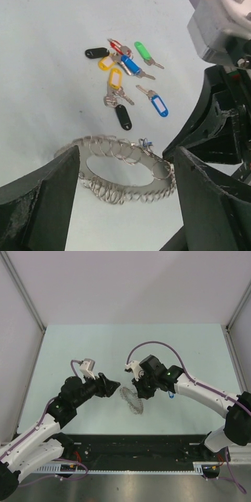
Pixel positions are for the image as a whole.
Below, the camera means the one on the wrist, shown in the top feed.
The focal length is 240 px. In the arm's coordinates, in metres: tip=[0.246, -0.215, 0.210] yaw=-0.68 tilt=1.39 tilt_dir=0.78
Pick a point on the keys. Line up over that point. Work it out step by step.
Keys: pixel (115, 78)
Spot straight below the gripper: (47, 200)
Error right in the image ~ 0.088 m
Error up in the image ~ 0.223 m
Image right, in the arm's axes = (cos(yaw), sin(yaw)) = (cos(-0.68), sin(-0.68)) = (0.778, -0.629)
Image up, in the arm's axes = (-sin(yaw), cos(yaw)) = (0.629, 0.778)
Move = error right * image right + error up * image up = 0.088 * (0.778, -0.629) + 0.223 * (0.629, 0.778) = (0.209, 0.118) m
New position = tip + move = (0.246, -0.215) + (0.209, 0.118) = (0.455, -0.097) m
Length of the move = sqrt(0.209**2 + 0.118**2) = 0.240 m
Lined up before the move (within 0.02 m)? 0.240 >= 0.02, so no
